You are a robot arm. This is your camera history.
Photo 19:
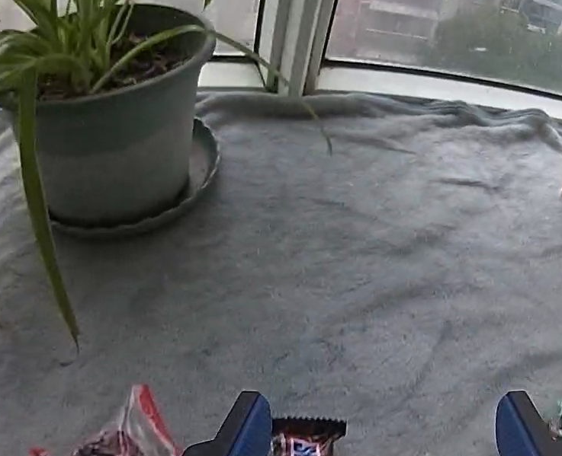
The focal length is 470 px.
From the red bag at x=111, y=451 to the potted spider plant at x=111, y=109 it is 16.5 cm.
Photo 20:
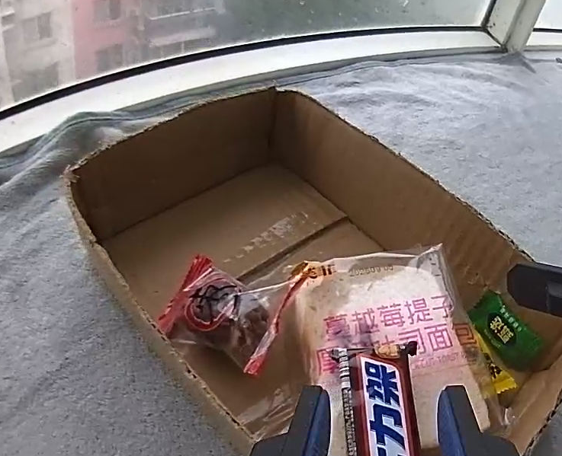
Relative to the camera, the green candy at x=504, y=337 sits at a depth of 23.8 cm.
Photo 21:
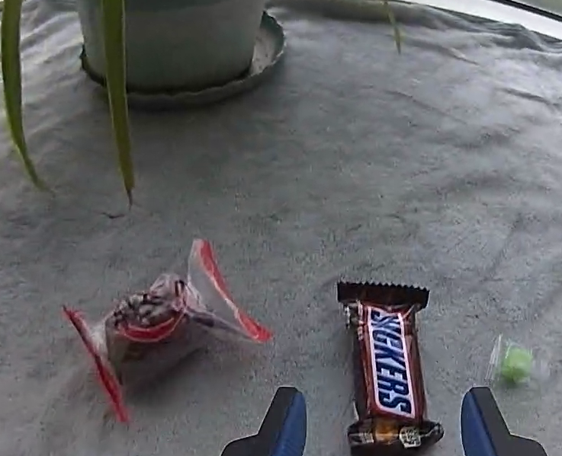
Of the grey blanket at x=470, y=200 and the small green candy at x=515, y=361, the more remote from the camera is the grey blanket.
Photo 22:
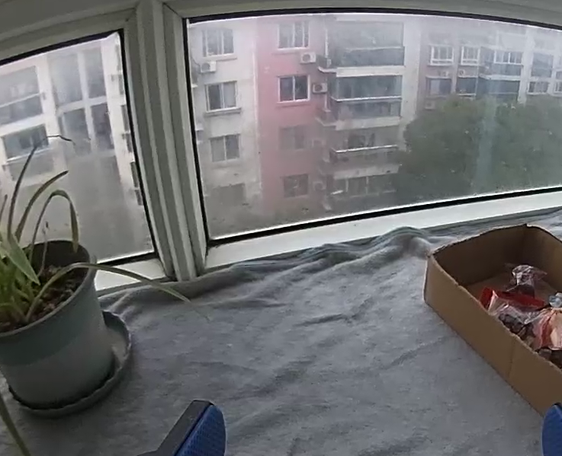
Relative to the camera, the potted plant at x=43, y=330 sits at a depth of 34.6 cm.
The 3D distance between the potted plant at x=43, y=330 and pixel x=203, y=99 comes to 30.4 cm.
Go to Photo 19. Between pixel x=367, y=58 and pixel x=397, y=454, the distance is 39.2 cm.
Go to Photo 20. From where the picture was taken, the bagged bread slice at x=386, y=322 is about 20.7 cm away.
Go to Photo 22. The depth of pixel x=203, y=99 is 52.5 cm.
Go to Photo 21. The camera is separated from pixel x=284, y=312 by 20.9 cm.
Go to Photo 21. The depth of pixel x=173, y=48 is 25.7 cm.
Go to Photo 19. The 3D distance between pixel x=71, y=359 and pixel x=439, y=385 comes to 21.5 cm.
